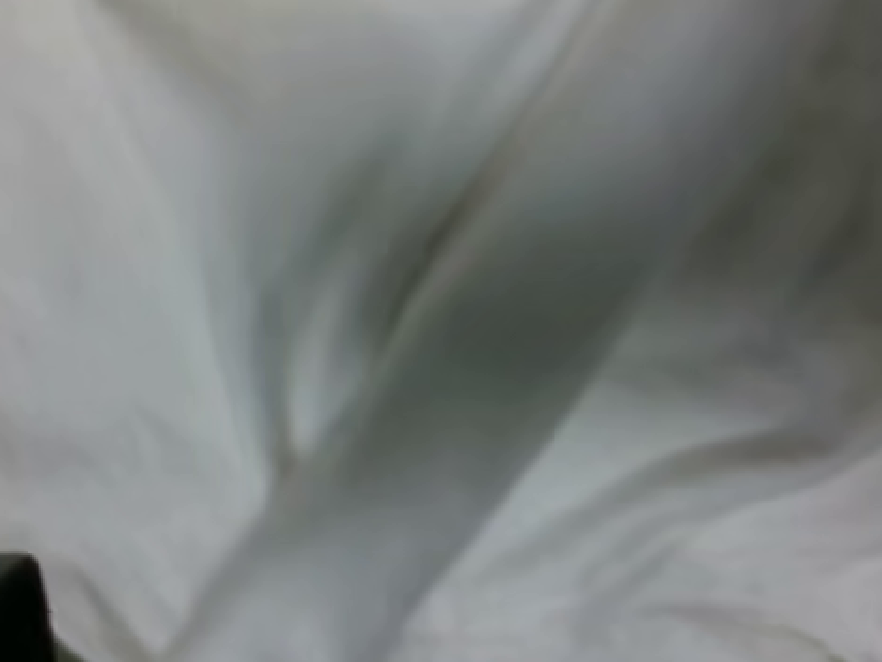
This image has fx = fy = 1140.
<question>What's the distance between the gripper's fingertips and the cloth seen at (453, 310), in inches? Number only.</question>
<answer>4.2</answer>
